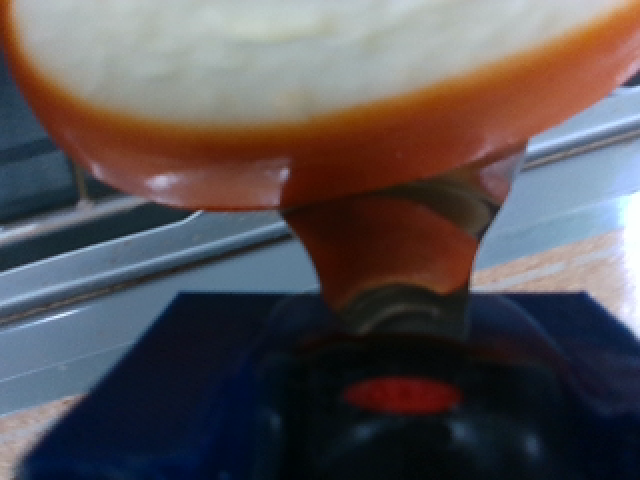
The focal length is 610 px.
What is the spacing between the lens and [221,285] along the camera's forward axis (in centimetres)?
15.8

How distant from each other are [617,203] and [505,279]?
3.7cm

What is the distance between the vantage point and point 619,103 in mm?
150

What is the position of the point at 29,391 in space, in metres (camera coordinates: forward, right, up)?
(0.156, -0.076, -0.039)

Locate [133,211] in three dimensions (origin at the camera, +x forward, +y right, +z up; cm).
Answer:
(14.0, -4.5, 0.6)

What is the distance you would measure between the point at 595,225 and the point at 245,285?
0.098 m

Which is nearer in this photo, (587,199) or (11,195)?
(11,195)

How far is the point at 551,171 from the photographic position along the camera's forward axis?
16.0 centimetres

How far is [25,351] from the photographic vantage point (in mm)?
154

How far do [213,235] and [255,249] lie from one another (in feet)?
0.043

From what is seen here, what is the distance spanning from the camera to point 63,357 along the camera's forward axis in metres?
0.155

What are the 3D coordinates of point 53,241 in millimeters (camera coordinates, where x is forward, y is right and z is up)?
(139, -63, 0)

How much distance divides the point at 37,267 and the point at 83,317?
0.020 m

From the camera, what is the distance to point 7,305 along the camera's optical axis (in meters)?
0.144

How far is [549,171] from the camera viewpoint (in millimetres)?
160

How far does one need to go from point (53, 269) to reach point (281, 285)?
54mm

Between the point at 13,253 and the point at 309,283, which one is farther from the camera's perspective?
the point at 309,283

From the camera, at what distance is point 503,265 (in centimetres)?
17.1

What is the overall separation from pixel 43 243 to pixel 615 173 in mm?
146

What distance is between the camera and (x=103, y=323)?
0.509ft
